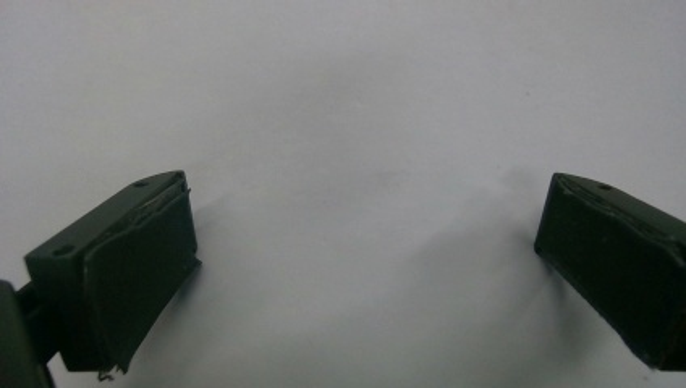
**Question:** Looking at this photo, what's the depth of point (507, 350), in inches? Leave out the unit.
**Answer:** 4.7

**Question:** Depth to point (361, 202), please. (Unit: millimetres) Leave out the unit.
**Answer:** 131

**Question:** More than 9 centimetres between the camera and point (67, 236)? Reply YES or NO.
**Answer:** NO.

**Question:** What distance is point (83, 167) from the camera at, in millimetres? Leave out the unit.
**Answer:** 132

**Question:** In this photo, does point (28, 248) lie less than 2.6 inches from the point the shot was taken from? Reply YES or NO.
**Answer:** NO.

